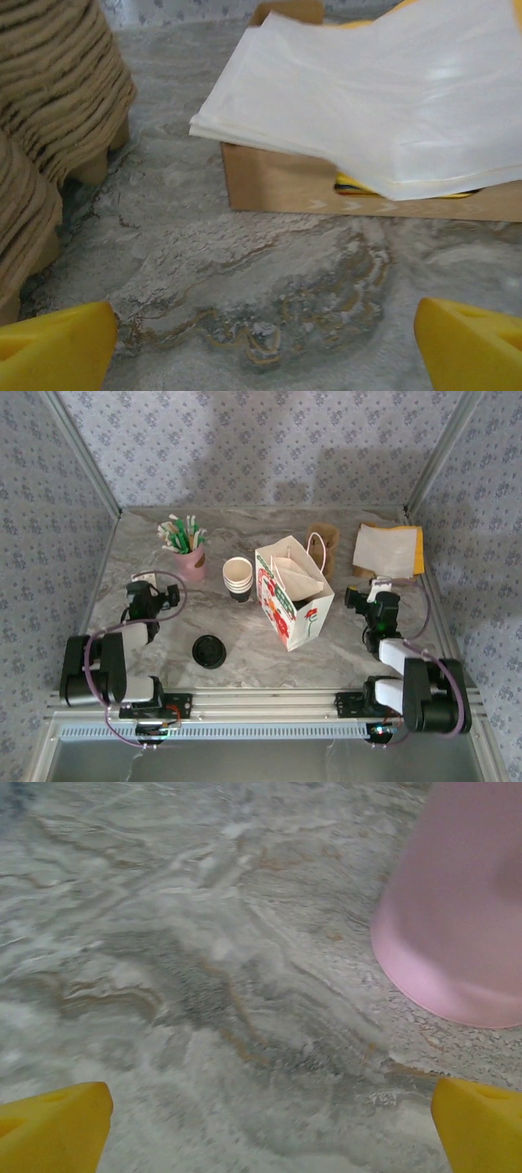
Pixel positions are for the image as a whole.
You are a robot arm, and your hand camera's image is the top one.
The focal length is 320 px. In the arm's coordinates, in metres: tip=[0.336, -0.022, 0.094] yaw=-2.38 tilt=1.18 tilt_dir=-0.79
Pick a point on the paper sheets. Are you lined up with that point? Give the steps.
Paper sheets: at (383, 98)
Spot straight below the gripper: (274, 378)
Gap right in the picture ~ 0.083 m
Gap up in the picture ~ 0.158 m
Picture right, in the arm's axes = (cos(yaw), sin(yaw)) = (cos(-2.38), sin(-2.38)) = (-0.724, -0.690)
Picture up, in the arm's axes = (-sin(yaw), cos(yaw)) = (0.690, -0.724)
Move = gap right * picture right + gap up * picture up = 0.083 * (-0.724, -0.690) + 0.158 * (0.690, -0.724) = (0.049, -0.172) m
New position = tip + move = (0.336, -0.022) + (0.049, -0.172) = (0.385, -0.194) m
Length of the move = sqrt(0.049**2 + (-0.172)**2) = 0.179 m
Lined up (within 0.02 m)? 0.179 >= 0.02, so no
